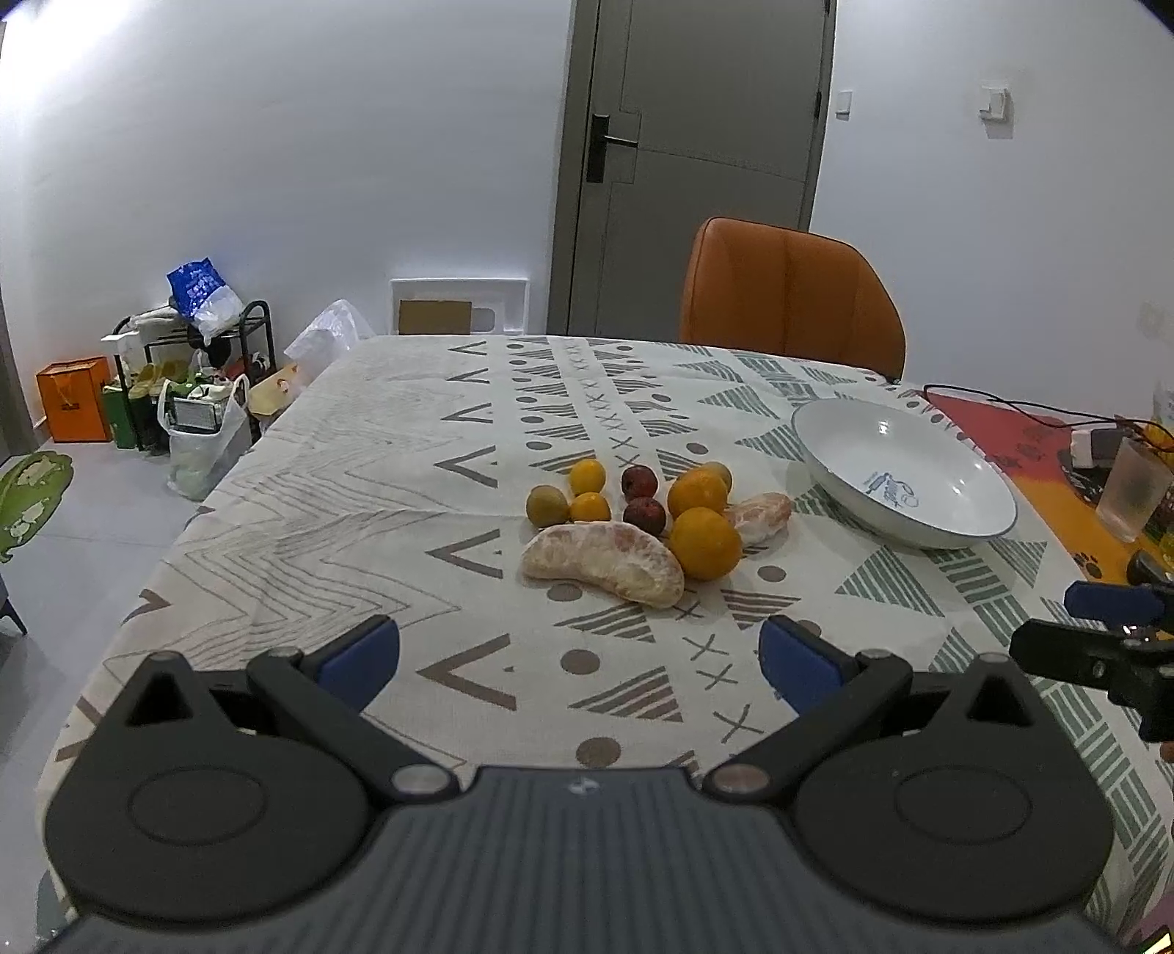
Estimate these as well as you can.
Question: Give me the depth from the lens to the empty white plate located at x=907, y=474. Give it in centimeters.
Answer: 42.3cm.

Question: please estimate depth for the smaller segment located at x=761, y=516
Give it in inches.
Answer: 12.8in.

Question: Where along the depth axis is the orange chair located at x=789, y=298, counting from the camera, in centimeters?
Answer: 89.9cm.

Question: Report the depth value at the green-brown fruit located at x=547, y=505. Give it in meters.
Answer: 0.320m.

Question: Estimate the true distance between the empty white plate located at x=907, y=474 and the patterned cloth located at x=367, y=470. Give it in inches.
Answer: 17.3in.

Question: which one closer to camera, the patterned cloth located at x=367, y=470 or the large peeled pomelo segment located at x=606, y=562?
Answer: The large peeled pomelo segment.

